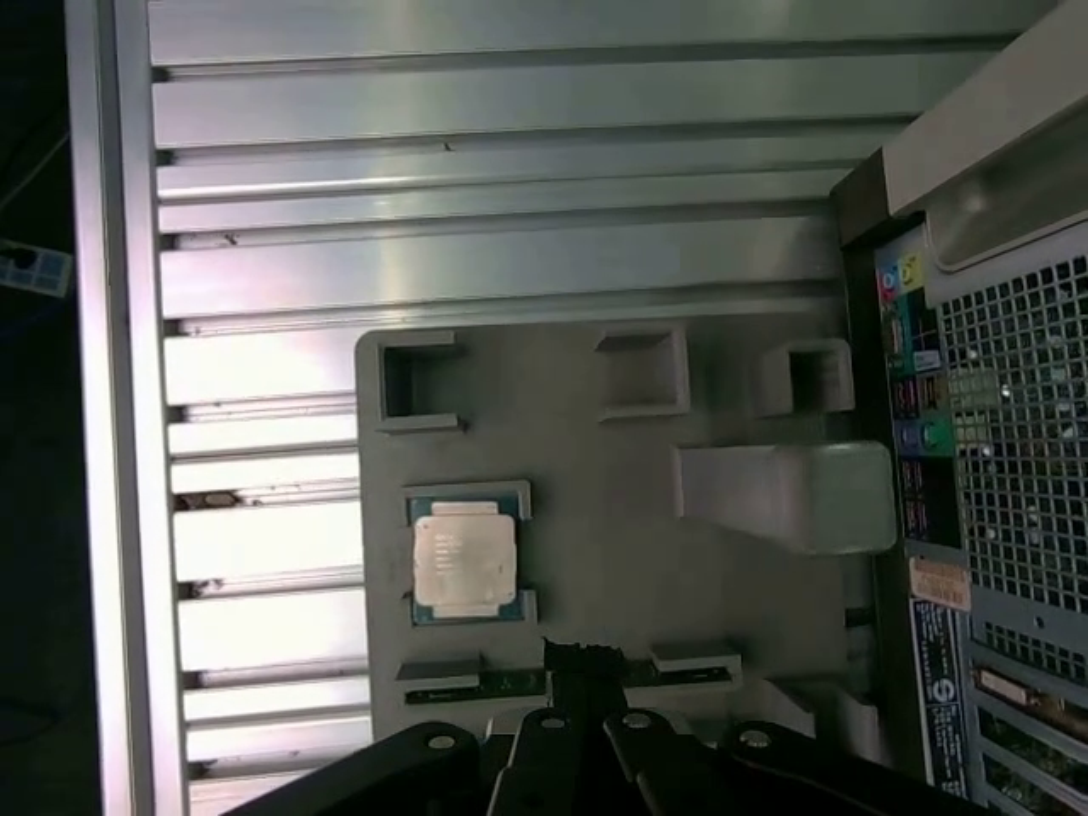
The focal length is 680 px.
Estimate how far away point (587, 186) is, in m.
0.320
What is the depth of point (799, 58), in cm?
32.8
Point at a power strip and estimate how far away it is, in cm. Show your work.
Position in the image: (39, 271)
Edge pixels: (29, 289), (38, 249)
Apparent size = sqrt((38 - 29)^2 + (289 - 249)^2) = 41 px
Real size: about 6.7 cm
Distance from the camera = focal length * real size / apparent size = 680 * 6.7 / 41 = 111.1 cm
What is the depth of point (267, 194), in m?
0.313
